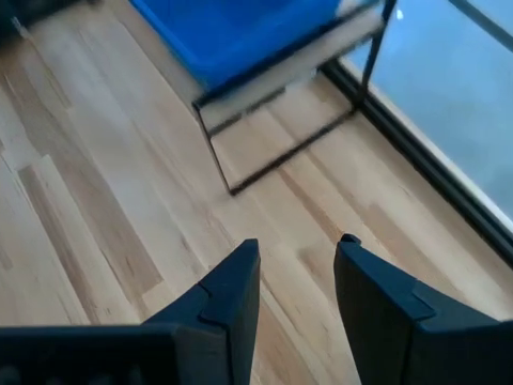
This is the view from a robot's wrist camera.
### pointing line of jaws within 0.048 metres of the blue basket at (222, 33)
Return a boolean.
False

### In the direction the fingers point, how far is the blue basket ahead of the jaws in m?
0.259 metres.

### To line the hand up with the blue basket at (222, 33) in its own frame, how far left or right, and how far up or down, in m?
Left: 0.055 metres / up: 0.082 metres.

